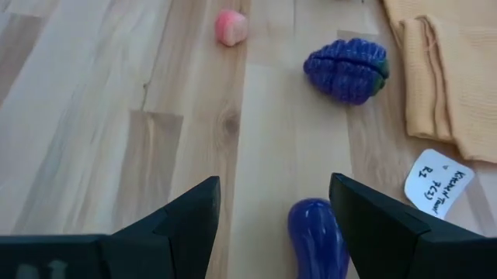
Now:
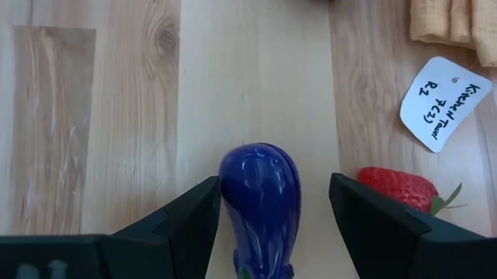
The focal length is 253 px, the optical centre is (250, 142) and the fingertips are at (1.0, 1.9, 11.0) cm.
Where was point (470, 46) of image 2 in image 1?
[452, 143]
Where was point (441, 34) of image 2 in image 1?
[430, 133]
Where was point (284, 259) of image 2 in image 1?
out of view
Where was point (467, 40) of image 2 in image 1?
[449, 139]
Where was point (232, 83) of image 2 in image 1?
[276, 158]
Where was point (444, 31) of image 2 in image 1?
[432, 131]
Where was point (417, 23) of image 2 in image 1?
[411, 124]
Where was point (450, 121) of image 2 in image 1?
[446, 199]
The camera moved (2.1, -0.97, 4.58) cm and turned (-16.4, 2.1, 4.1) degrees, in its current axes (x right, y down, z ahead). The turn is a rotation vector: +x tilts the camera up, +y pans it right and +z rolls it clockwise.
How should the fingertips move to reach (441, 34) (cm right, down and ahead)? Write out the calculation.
Match in image 1: (430, 133)
Lens distortion: small
With the camera's turn undone = (430, 133) rotated by (16.4, -2.1, -4.1) degrees = (423, 46)
Parallax in x = 423 − 441 = -18 px
Pixels from centre = 423 − 250 = 173 px
Depth = (focal length × move right − pixels from centre × move ahead) ÷ parallax = (253 × 2.1 − 173 × 4.58) ÷ (-18) = (531.3 − 792.34) ÷ (-18) = -261.04 ÷ (-18) = 14.5 cm
Right of the camera ≈ 11.1 cm
Down from the camera ≈ -6.3 cm
From the fingertips = (right, down, depth) − fingertips = (11.1, -6.3, 14.5) − (1.0, 1.9, 11.0) = (10.1, -8.2, 3.5) cm
Between the fingers? no
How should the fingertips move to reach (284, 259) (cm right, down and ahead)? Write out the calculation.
Match in image 1: out of view, so can't triangulate
Depth by eye ≈ 10.6 cm
Right of the camera = (x − centre x) × depth ÷ focal length = (284 − 250) × 10.6 ÷ 253 = 1.4 cm
Down from the camera = (y − centre y) × depth ÷ focal length = (259 − 142) × 10.6 ÷ 253 = 4.9 cm
From the fingertips = (right, down, depth) − fingertips = (1.4, 4.9, 10.6) − (1.0, 1.9, 11.0) = (0.4, 3.0, -0.4) cm
Between the fingers? no
